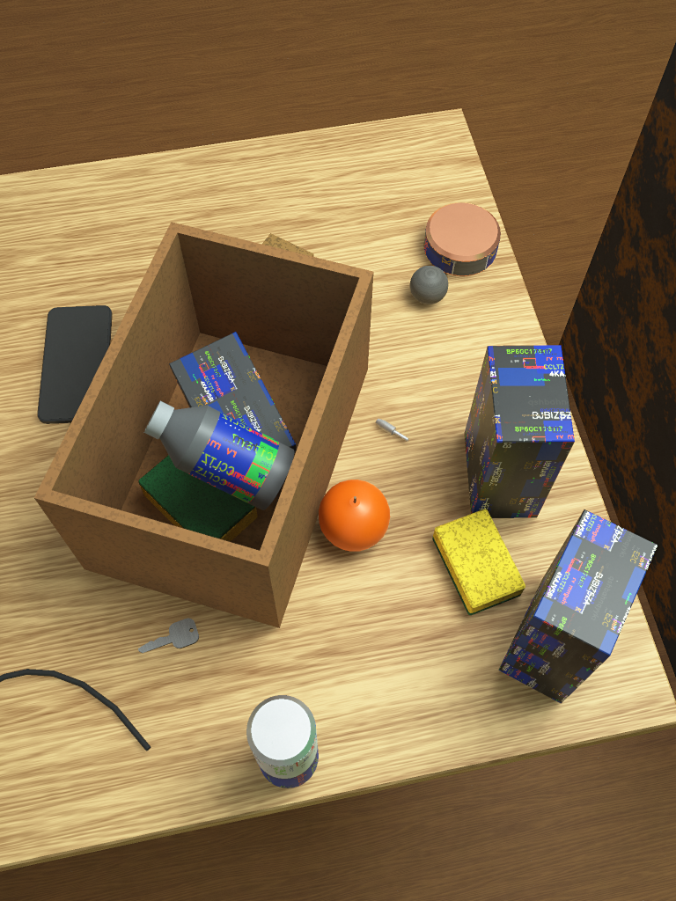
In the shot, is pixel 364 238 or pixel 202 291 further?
pixel 364 238

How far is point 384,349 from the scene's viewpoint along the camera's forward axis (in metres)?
1.02

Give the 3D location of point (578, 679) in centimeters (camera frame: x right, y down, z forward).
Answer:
(20.0, 19.0, 77.1)

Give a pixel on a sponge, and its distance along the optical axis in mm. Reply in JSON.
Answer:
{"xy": [478, 561], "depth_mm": 880}

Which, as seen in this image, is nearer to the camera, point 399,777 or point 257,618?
point 399,777

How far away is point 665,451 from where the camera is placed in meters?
1.41

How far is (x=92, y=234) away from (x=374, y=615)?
0.56 meters

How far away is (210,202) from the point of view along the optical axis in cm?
111.4

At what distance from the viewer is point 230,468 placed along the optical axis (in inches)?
30.48

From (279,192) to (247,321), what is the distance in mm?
230

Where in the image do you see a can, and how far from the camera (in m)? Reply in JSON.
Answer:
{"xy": [283, 740], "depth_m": 0.701}

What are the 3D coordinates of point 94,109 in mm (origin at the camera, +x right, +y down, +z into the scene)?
(-549, -770, 2100)

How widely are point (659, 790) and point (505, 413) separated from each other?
92.7 centimetres

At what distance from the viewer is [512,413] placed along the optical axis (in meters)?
0.79

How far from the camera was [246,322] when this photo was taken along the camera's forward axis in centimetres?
97.9

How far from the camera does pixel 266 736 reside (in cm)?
70.3

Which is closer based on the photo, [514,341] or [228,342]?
[228,342]

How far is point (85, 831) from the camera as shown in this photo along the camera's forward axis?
796 mm

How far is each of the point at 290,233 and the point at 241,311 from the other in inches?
6.99
